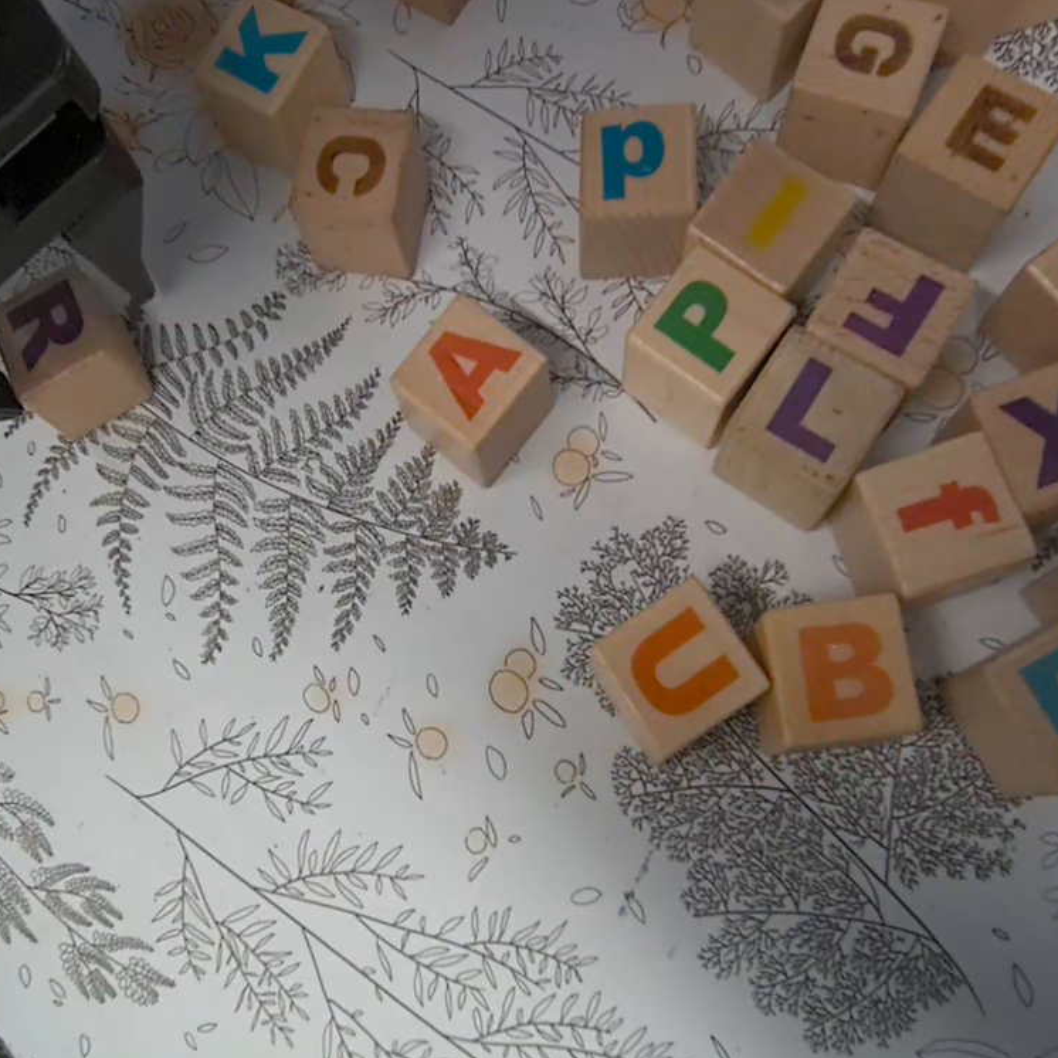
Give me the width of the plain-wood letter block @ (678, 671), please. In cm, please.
3.1
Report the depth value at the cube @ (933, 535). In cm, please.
21.3
